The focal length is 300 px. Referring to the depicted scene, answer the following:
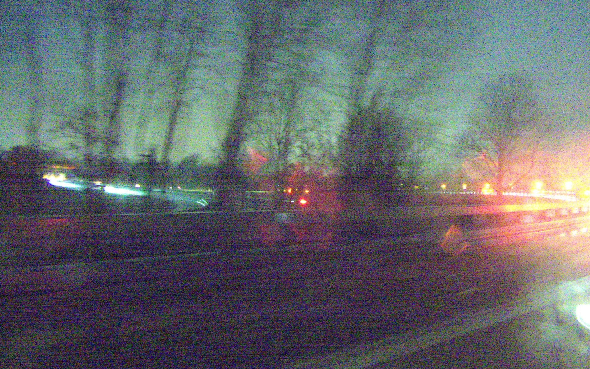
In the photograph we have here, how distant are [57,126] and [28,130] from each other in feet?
29.7

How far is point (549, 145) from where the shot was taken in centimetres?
2469

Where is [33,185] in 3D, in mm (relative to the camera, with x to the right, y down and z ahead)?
(-11863, 58, 13842)

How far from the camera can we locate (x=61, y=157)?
1995 cm

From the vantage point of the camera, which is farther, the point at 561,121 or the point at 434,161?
the point at 561,121

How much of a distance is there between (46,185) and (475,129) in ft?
113

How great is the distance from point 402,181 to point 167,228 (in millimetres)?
32530

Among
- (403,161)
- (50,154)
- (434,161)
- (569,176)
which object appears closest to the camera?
(434,161)

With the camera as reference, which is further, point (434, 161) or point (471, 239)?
point (434, 161)

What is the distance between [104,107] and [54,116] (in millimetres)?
16188

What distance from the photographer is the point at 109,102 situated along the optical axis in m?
9.36

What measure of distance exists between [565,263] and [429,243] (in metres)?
3.75

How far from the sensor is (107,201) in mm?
9659

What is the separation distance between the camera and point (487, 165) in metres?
27.7

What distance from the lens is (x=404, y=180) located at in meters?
33.0

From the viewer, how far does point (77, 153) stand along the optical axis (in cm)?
2167

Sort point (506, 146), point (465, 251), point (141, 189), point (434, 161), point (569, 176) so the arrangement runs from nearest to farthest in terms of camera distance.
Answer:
point (465, 251), point (141, 189), point (434, 161), point (506, 146), point (569, 176)

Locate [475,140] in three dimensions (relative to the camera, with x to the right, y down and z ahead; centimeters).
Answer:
(1532, -361, 2567)

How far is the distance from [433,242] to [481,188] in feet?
283

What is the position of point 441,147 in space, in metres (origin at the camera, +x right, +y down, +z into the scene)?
(5.86, -1.41, 12.09)

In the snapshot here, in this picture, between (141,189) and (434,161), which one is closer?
(141,189)

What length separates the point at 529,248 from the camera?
7.41m

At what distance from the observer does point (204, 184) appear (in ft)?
97.9
